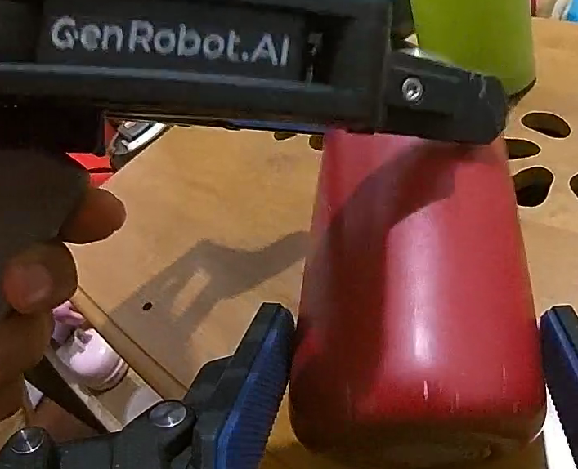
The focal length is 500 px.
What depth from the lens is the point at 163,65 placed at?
6.9 centimetres

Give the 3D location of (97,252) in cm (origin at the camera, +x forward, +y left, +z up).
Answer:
(26.8, 10.7, -1.1)

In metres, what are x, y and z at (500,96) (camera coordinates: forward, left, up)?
(0.124, -0.056, 0.037)

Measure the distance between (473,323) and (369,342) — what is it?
0.071 feet

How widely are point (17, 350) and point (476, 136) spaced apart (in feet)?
0.418

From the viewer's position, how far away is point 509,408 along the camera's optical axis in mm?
91

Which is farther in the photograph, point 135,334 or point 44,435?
point 135,334

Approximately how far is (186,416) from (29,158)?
61 millimetres

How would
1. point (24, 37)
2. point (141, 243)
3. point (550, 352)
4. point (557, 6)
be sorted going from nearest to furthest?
point (24, 37)
point (550, 352)
point (141, 243)
point (557, 6)

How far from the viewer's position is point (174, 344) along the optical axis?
0.201 m

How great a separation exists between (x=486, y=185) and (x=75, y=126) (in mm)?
100

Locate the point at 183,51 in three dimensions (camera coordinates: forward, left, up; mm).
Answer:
(69, 16, 26)

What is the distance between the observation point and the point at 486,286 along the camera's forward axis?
0.340 ft

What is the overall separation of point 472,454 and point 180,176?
228 millimetres

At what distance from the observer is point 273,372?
108 mm

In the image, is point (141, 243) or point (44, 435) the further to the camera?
point (141, 243)

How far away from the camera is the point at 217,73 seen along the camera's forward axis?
0.234 ft

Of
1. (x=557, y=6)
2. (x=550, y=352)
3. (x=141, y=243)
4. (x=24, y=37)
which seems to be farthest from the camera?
(x=557, y=6)

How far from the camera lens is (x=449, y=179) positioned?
0.392 feet

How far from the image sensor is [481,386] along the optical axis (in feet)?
0.297

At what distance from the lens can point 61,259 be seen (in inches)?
4.24

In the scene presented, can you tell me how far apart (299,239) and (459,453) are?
12.6 centimetres
